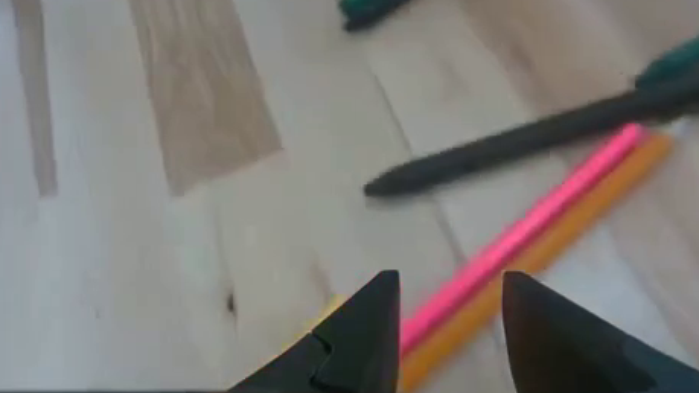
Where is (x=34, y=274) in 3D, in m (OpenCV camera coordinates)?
(-0.115, 0.029, 0.194)

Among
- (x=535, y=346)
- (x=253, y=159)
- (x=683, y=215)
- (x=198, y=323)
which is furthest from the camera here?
(x=253, y=159)

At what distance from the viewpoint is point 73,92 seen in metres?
0.231

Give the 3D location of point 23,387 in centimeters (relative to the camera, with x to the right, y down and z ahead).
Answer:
(-10.8, 6.4, 17.5)

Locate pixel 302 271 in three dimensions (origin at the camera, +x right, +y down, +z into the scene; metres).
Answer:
(-0.015, 0.025, 0.167)

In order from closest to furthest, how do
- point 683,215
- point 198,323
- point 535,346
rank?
point 535,346 → point 683,215 → point 198,323

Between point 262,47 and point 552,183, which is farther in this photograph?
point 262,47

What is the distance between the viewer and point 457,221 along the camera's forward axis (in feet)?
0.526

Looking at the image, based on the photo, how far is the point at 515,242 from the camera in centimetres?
14.8

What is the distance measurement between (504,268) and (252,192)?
0.094 m

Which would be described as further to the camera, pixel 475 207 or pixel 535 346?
pixel 475 207

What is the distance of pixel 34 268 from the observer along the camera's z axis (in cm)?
19.5

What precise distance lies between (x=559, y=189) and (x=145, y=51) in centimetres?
18.7

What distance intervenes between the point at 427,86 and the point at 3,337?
17.6 centimetres

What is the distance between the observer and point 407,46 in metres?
0.197

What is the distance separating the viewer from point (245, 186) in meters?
0.187

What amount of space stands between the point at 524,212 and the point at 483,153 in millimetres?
24

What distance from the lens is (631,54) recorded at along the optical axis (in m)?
0.170

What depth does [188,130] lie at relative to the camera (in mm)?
205

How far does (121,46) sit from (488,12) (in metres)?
0.163

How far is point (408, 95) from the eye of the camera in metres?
0.186

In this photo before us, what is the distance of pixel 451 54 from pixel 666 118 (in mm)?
80

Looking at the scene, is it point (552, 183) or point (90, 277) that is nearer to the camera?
point (552, 183)
